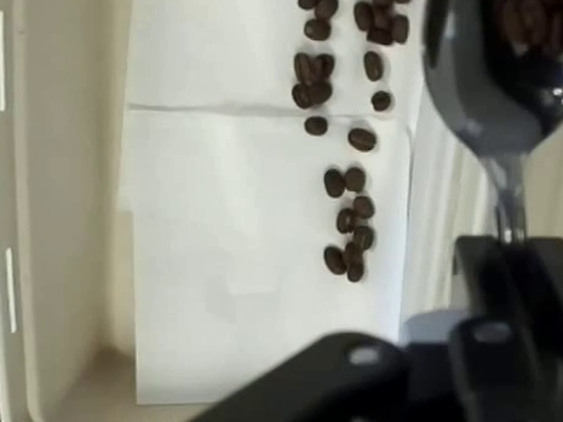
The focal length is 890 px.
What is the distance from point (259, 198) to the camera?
35.0 centimetres

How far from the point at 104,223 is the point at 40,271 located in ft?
0.104

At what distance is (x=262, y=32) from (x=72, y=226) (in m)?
0.110

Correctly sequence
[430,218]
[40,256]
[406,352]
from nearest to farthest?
[406,352] < [430,218] < [40,256]

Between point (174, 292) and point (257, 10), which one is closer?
point (257, 10)

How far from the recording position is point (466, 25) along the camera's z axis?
159 millimetres

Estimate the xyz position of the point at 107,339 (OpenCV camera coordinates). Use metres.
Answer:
(-0.074, 0.055, 0.387)

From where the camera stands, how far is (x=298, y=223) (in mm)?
352

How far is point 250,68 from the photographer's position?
334 millimetres

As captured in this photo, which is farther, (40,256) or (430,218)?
(40,256)

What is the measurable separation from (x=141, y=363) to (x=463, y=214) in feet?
0.513

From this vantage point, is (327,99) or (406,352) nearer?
(406,352)

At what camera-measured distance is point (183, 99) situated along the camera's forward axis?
342 mm

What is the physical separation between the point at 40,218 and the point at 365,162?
12.5 cm

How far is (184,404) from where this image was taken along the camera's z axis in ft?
1.260

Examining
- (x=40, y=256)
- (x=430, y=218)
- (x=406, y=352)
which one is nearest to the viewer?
(x=406, y=352)

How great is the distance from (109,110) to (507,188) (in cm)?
21.6

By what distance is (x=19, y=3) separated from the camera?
30.2cm

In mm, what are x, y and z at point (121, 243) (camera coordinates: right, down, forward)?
(-64, 13, 367)

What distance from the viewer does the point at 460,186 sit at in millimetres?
300

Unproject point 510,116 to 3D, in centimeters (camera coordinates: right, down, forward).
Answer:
(4.3, -1.8, 16.3)

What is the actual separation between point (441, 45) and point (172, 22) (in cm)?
19.0

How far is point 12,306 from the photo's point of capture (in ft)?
1.134
